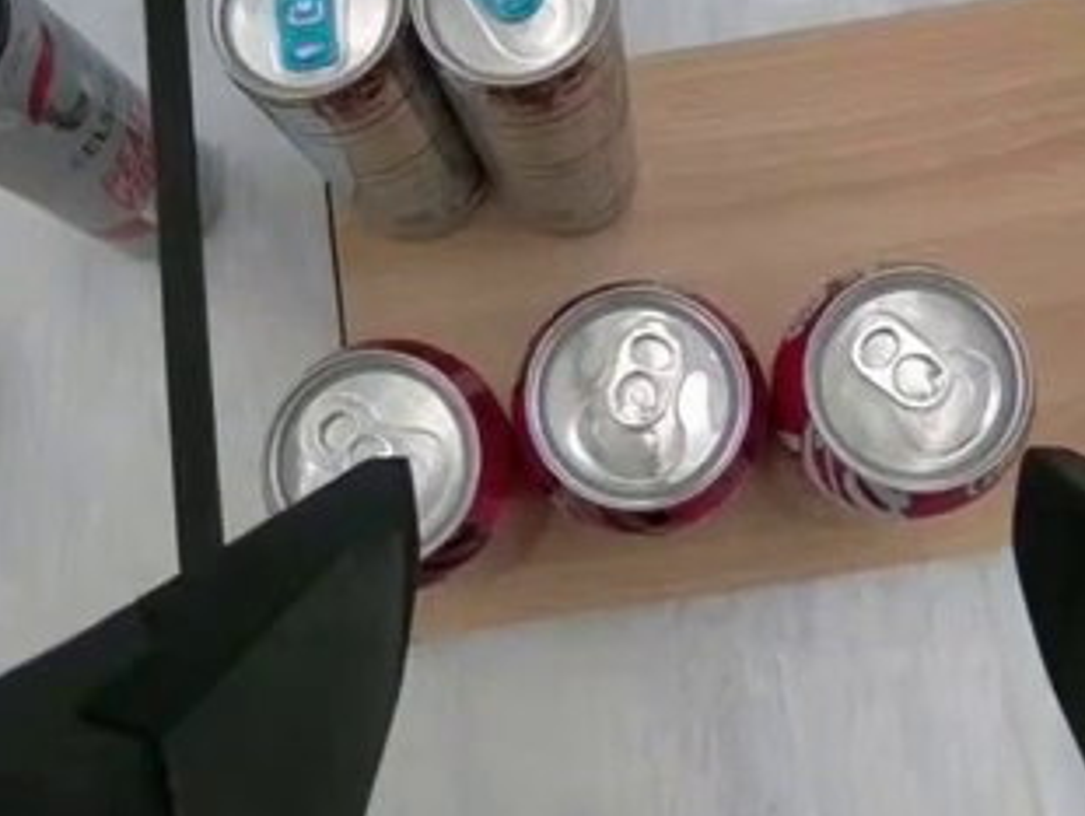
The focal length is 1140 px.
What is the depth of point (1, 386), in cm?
46.1
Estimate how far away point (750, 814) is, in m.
0.411
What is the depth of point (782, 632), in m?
0.422
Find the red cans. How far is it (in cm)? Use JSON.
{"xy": [645, 390], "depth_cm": 27.5}
